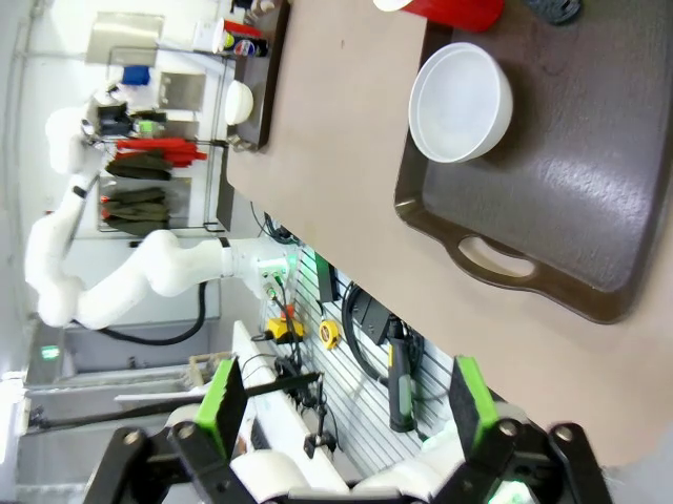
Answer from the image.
Operator: Along the viewing direction, how far away is point (478,233) in millimeters? A rough figure will do. Answer in JSON.
Robot: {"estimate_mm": 364}
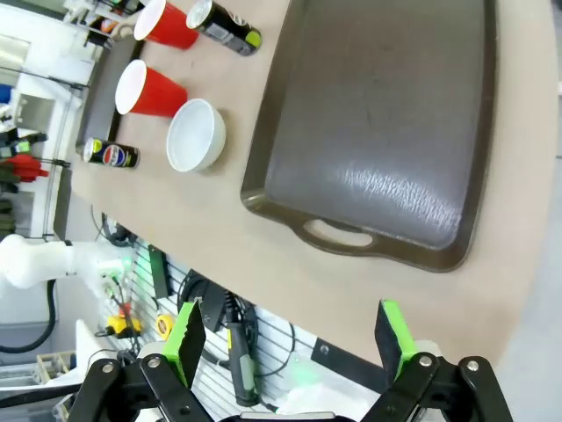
Operator: Along the viewing direction, how far away is point (494,58) in millimeters? A rough figure will do. Answer in JSON.
Robot: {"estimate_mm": 243}
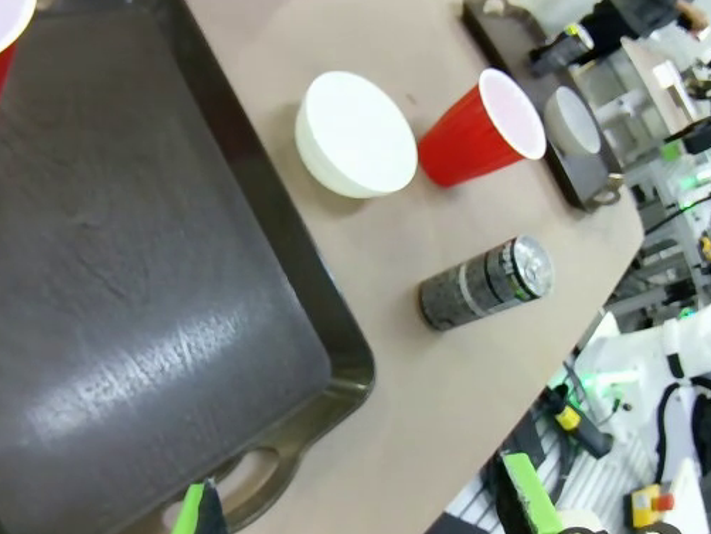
Operator: Along the viewing direction, how far away is point (436,499) in millimeters? A rough figure will do. Answer in JSON.
Robot: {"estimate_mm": 397}
